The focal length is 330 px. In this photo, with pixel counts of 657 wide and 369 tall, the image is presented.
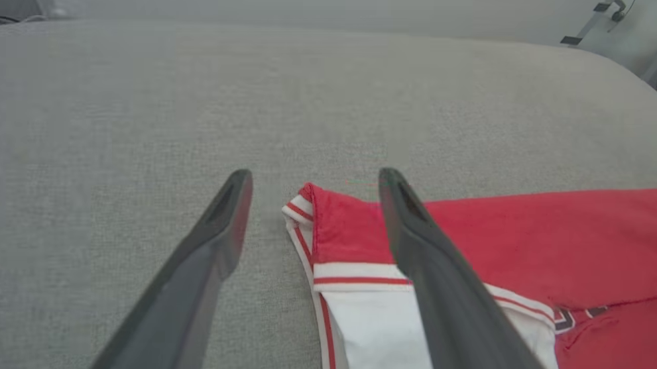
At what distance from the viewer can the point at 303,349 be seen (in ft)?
0.670

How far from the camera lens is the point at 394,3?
66.1 centimetres

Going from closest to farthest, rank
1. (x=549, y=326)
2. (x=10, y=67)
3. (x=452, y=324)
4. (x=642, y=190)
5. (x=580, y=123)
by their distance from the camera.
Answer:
(x=452, y=324) < (x=549, y=326) < (x=10, y=67) < (x=642, y=190) < (x=580, y=123)

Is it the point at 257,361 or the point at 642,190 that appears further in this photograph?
the point at 642,190

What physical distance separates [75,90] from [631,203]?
554mm

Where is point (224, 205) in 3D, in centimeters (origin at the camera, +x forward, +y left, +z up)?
(8.8, 2.9, -0.6)

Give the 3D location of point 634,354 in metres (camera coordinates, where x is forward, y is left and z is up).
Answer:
(0.254, -0.227, -0.127)

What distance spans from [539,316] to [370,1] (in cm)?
62.4

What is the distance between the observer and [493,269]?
26.1 centimetres

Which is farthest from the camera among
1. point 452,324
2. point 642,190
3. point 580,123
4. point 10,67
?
point 580,123

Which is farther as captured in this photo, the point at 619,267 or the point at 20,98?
the point at 619,267

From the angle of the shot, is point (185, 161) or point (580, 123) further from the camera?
point (580, 123)

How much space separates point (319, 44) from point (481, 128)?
0.705 feet

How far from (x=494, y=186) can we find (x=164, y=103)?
31.4 cm

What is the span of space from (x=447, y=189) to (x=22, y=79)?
40.7cm

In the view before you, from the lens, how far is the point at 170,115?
0.273m

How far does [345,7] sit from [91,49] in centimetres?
49.6

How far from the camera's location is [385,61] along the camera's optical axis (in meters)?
0.398

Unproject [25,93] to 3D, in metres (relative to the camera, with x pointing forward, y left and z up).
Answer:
(0.260, 0.275, 0.082)

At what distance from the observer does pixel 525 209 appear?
29.9 cm

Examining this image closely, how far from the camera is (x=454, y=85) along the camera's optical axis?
39.7 cm

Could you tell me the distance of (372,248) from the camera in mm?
224

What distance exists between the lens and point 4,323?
170mm
